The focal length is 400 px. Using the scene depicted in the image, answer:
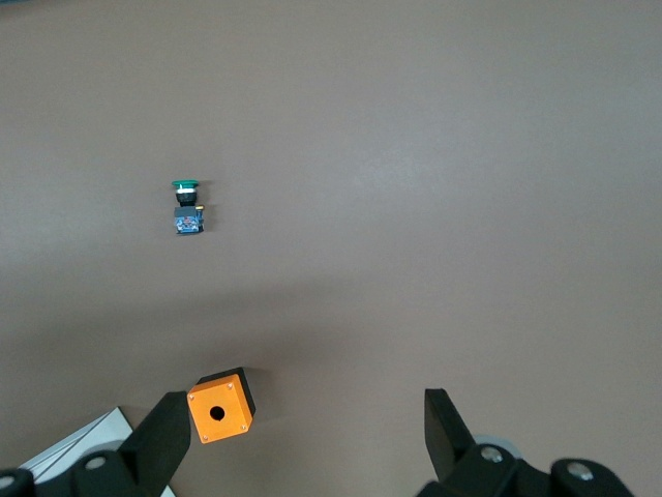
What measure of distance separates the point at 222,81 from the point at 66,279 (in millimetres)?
394

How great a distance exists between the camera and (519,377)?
642 millimetres

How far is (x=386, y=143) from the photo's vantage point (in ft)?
2.00

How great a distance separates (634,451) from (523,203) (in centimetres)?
45.1

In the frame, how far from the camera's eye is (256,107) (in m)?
0.60

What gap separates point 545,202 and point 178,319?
0.60 metres

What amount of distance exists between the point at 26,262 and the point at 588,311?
89.3 centimetres

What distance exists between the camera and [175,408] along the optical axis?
141mm

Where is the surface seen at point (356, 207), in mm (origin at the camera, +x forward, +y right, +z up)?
(618, 35, 65)

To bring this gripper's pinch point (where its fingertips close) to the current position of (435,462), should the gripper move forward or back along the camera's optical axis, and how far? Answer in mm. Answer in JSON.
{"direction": "back", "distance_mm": 30}

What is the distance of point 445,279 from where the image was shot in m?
0.63

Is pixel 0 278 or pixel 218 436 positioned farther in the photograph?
pixel 0 278

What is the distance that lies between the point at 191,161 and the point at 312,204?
0.646ft

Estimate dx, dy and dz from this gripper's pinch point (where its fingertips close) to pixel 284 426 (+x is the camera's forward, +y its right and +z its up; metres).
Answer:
(0.485, -0.068, -0.226)

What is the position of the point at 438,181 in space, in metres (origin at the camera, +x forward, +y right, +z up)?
(0.615, 0.161, 0.105)

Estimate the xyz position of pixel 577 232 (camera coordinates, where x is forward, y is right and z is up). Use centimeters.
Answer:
(62.2, 38.2, 2.8)

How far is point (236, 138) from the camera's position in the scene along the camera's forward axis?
60.8 cm

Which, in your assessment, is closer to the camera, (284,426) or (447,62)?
(447,62)

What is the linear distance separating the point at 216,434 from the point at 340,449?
204 mm

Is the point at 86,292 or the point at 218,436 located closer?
the point at 218,436

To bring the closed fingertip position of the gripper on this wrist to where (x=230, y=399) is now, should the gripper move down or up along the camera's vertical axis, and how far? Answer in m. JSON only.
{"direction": "down", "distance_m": 0.157}

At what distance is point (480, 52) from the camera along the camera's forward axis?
0.60 meters

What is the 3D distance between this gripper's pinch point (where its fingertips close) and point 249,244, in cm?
47.9

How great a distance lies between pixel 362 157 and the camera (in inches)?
24.07

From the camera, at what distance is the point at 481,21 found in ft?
1.95
